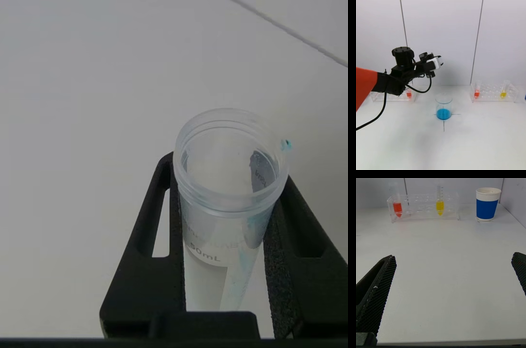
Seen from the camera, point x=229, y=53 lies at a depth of 32.1 cm.
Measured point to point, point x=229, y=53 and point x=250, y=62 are 2.5 cm apart.
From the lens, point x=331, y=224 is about 32.4 cm away.
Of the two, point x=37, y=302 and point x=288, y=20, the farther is point x=288, y=20.
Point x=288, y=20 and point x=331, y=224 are 22.9 cm apart.
